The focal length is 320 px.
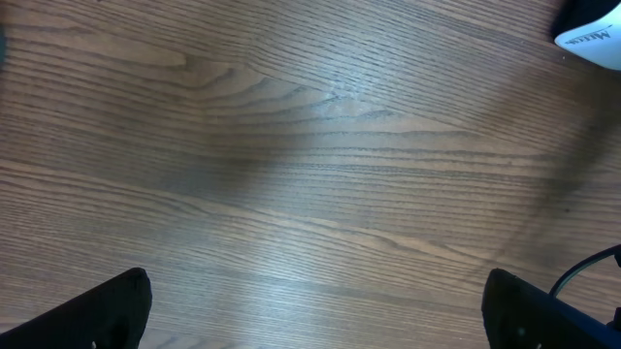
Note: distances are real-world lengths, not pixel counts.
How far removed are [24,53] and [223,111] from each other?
15.9cm

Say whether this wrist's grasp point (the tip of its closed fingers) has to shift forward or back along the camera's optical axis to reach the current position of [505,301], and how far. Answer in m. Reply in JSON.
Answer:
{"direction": "back", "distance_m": 0.017}

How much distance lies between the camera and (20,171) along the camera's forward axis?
272 mm

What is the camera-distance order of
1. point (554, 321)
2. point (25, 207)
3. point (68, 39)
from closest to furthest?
point (554, 321) → point (68, 39) → point (25, 207)

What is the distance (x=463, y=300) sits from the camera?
1.195 ft

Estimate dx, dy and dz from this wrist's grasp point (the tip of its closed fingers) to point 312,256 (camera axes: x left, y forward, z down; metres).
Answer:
(-0.002, 0.232, 0.050)

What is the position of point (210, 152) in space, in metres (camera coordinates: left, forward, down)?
(0.092, 0.286, -0.021)

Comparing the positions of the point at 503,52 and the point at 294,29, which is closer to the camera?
the point at 294,29

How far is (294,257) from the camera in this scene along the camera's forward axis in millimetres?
324

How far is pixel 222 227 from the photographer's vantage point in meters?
0.307

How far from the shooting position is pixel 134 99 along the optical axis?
0.873ft

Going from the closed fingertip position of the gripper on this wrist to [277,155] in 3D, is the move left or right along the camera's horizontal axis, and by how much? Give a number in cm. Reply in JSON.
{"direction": "left", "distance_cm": 3.1}

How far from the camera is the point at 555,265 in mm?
365

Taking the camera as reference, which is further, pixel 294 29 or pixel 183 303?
pixel 183 303

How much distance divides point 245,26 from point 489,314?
260 mm

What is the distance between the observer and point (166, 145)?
28.0 centimetres

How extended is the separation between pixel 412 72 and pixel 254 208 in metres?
0.195

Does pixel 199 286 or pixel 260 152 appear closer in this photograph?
pixel 260 152

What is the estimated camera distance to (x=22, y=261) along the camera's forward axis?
0.295 meters

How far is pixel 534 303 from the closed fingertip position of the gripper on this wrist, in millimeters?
57

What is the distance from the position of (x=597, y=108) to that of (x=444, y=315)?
273 mm

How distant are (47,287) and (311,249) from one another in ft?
0.858

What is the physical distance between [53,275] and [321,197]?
0.271m

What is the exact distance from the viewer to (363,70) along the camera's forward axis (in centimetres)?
28.0

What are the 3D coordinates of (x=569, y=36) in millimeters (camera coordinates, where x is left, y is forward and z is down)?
(-223, 271, -121)

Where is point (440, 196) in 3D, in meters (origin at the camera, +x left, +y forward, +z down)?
(-0.132, 0.323, 0.022)

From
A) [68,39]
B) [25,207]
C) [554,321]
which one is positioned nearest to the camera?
[554,321]
